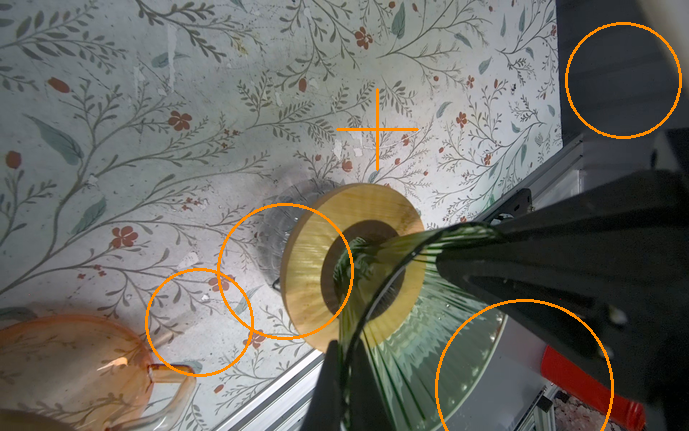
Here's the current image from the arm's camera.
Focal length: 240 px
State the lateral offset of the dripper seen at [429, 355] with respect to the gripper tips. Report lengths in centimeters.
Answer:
right 5
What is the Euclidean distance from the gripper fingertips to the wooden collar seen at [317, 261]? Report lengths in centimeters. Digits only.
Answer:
5
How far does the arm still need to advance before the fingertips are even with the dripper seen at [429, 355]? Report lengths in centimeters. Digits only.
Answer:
3
